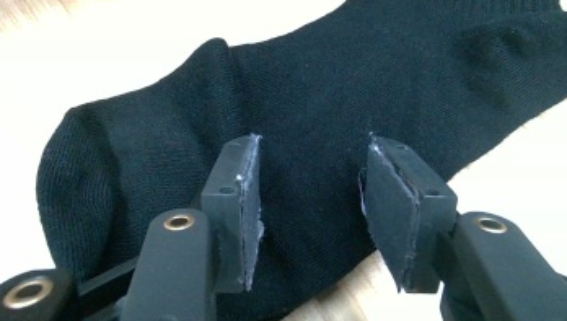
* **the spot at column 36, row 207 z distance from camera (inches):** 3.8
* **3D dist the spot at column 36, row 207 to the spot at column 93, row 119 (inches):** 1.2
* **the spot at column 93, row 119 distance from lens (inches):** 4.3
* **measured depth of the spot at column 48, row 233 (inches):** 3.5
